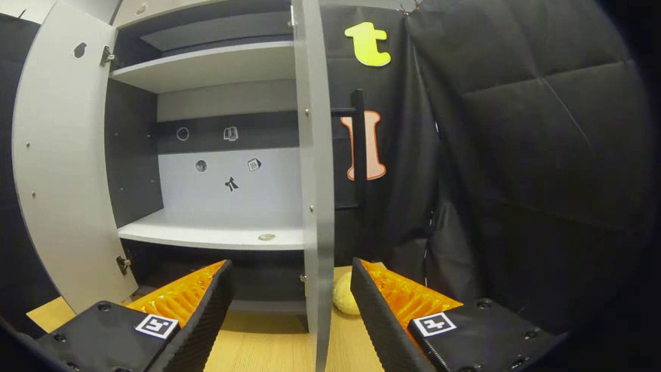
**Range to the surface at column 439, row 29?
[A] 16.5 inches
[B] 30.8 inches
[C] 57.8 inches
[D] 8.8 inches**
[B]

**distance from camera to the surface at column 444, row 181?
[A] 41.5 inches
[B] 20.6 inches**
[A]

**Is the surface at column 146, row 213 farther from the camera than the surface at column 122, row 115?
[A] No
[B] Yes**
[B]

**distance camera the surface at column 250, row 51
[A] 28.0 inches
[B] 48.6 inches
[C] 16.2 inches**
[C]

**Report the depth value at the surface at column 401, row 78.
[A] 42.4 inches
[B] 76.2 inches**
[A]

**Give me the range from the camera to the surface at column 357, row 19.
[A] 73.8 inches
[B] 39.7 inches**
[B]

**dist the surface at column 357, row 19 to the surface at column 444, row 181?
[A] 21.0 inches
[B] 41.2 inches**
[B]

